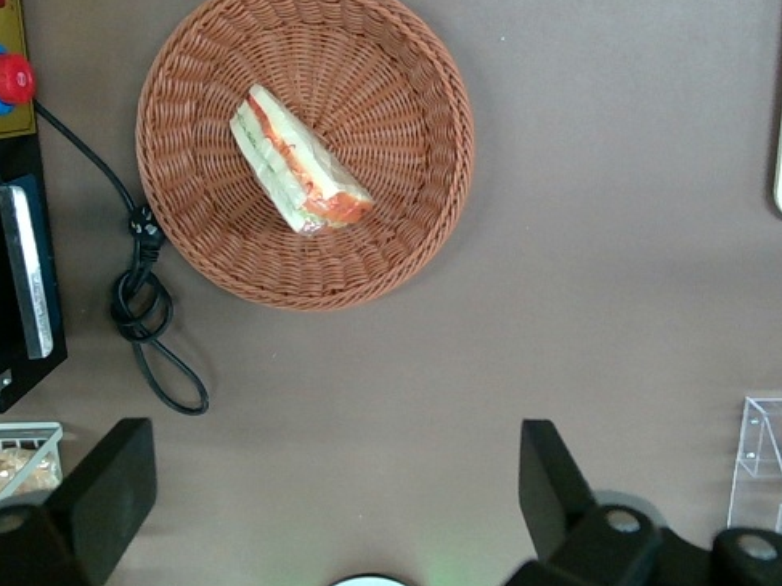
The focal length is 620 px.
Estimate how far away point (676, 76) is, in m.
0.57
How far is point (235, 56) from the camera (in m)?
0.56
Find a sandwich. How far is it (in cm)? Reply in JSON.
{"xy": [294, 162], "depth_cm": 49.5}
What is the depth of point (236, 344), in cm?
64.3
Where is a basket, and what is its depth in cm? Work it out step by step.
Position in the image: (400, 44)
Endpoints: (135, 141), (472, 141)
Apparent size = 472 − 135 = 337 px
Real size ≈ 29.1 cm
Depth = focal length × real size ÷ apparent size = 620 × 29.1 ÷ 337 = 53.5 cm
